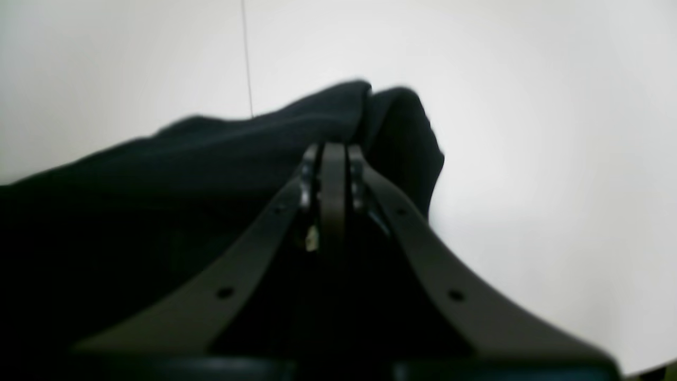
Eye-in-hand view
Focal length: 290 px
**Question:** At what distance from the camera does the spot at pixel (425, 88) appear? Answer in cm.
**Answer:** Maybe 21.5 centimeters.

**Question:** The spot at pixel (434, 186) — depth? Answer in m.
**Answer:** 0.207 meters or so.

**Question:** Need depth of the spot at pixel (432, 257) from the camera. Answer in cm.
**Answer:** Depth: 6.7 centimeters.

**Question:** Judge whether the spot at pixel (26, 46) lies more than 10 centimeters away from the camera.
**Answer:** Yes.

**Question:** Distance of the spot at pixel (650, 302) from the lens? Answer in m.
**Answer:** About 0.176 meters from the camera.

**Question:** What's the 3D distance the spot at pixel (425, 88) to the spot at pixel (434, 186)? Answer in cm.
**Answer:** Close to 7.4 centimeters.

